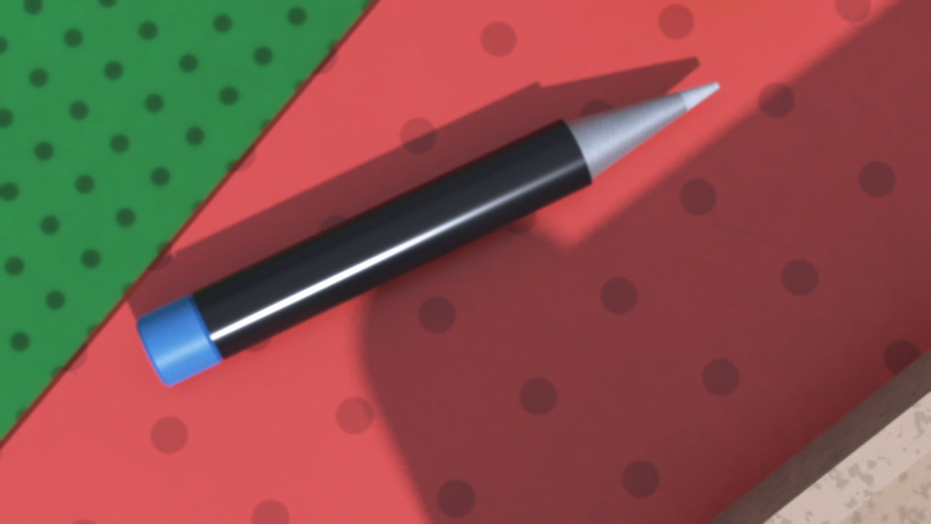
The marker at x=398, y=236 appears at a camera distance of 42.1 centimetres.
The photo places the spot at x=734, y=223 at a depth of 44.0 centimetres.
Measured from the camera, the spot at x=404, y=228 is 42.1 centimetres away.
The spot at x=156, y=238 is at a depth of 113.7 centimetres.
From where the picture was taken, the spot at x=758, y=506 is about 38.8 centimetres away.
